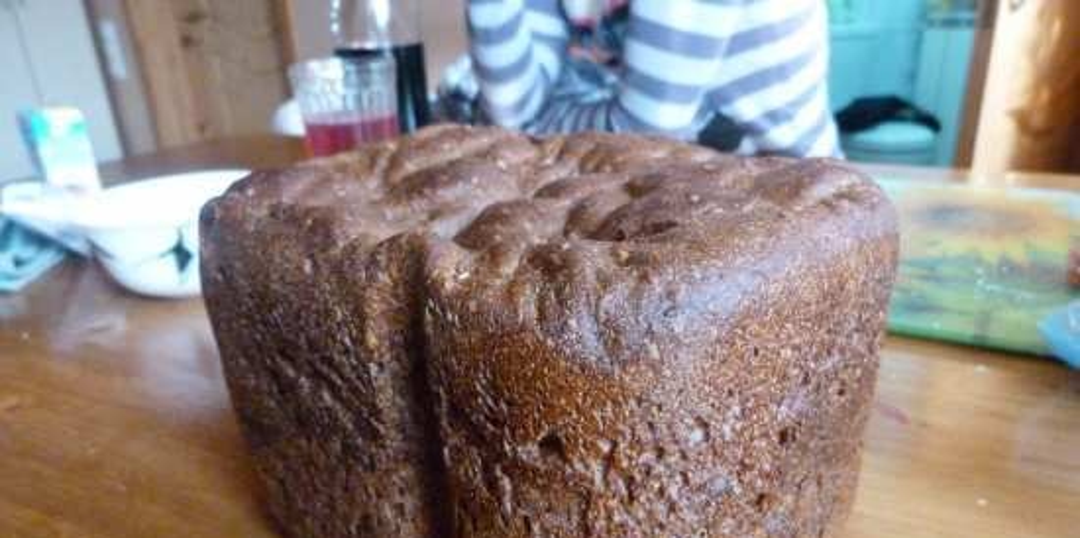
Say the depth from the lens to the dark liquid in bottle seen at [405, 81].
The dark liquid in bottle seen at [405, 81] sits about 34.2 in away.

